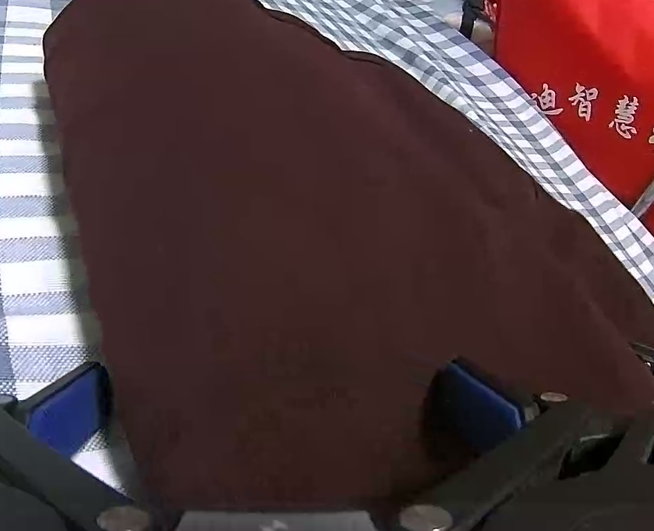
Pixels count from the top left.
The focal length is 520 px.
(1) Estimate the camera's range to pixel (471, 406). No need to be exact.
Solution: About 126 millimeters
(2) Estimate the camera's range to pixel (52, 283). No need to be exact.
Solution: About 154 millimeters
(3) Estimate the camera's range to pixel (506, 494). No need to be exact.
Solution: About 70 millimeters
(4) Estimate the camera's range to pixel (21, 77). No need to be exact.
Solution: About 218 millimeters
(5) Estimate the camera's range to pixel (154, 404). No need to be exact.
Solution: About 129 millimeters
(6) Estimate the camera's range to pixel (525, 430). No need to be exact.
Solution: About 89 millimeters
